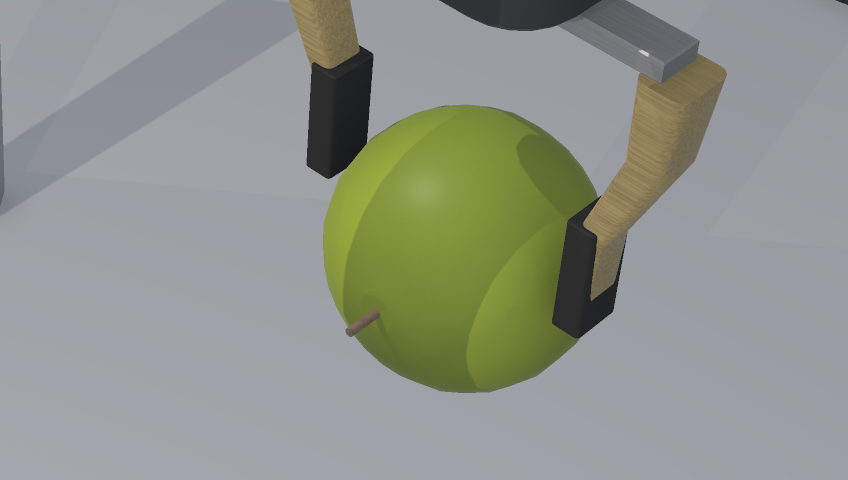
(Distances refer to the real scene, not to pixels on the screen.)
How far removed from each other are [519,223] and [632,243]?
5.531ft

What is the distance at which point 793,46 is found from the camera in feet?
8.28

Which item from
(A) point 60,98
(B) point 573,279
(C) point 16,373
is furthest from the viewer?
(A) point 60,98

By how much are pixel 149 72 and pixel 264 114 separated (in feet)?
0.45

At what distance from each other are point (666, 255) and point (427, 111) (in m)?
1.66

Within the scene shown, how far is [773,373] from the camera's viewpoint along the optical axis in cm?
211.1

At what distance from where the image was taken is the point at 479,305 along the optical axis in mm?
560

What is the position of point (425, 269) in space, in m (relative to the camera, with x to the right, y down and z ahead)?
(0.000, 0.007, 0.560)

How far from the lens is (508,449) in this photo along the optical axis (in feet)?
6.57

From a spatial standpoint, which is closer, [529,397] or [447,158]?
[447,158]

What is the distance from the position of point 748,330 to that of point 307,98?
53.2cm

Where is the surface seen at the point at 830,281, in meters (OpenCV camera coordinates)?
(0.397, 0.040, 2.220)

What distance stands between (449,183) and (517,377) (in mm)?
56

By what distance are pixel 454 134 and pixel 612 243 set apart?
0.05 meters

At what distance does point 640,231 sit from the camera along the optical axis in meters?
2.25

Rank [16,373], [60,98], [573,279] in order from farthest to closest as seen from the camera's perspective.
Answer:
[60,98] > [16,373] > [573,279]

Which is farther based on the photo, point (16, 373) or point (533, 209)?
point (16, 373)

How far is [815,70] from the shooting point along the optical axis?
249.3cm

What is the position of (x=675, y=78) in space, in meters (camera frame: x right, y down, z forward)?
(0.056, -0.036, 0.503)

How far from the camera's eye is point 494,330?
564mm

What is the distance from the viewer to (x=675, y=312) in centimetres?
216.3

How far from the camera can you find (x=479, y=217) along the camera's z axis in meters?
0.56

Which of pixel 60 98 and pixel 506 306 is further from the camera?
pixel 60 98
